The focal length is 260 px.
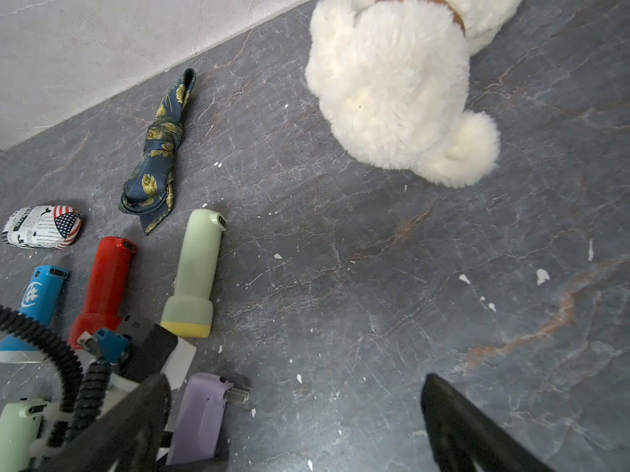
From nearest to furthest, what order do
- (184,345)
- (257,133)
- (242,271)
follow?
1. (184,345)
2. (242,271)
3. (257,133)

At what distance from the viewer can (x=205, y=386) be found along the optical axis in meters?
0.214

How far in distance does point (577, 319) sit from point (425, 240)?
0.330ft

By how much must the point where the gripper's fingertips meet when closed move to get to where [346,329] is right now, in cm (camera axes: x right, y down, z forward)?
(3.1, 2.2, 12.8)

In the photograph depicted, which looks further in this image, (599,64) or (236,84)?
(236,84)

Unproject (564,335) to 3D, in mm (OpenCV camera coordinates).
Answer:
(161, 60, 183)

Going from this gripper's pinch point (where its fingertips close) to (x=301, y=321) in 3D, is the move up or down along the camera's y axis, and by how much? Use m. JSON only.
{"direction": "down", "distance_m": 0.021}

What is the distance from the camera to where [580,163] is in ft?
0.685

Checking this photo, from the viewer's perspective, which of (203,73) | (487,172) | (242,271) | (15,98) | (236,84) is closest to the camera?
(487,172)

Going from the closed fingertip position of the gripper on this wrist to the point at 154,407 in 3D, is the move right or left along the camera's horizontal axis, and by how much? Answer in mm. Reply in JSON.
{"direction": "left", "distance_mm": 40}

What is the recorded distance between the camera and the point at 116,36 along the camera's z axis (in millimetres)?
406

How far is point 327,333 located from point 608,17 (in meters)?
0.335

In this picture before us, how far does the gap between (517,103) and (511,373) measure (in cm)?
20.1

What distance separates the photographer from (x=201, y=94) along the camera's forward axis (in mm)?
377

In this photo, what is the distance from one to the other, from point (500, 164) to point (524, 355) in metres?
0.135

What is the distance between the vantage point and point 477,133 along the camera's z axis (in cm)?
21.0

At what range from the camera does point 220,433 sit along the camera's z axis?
0.229m

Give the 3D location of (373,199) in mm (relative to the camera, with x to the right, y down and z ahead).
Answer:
(53, -32, 250)

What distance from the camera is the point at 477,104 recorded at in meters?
0.246

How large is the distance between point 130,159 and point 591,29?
53.4cm

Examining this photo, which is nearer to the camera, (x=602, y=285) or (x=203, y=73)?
(x=602, y=285)

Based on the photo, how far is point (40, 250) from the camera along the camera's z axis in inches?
15.54

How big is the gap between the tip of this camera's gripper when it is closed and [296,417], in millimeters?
149

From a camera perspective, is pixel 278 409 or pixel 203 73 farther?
pixel 203 73

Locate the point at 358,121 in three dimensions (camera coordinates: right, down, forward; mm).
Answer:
(29, -74, 187)

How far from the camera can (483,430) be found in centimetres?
7.0

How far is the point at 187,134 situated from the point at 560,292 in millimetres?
421
